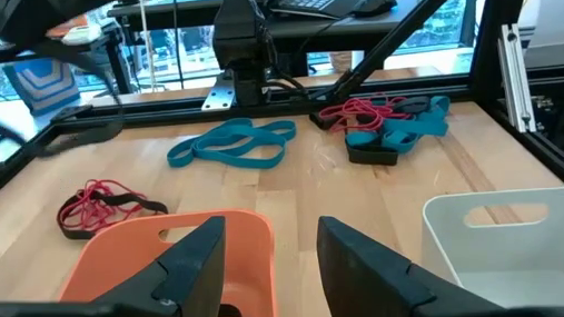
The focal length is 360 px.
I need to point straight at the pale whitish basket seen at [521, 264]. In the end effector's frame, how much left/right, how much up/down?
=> Right: 21.5 cm, down: 11.5 cm.
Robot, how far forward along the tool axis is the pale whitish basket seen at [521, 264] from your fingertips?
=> 14.9 cm.
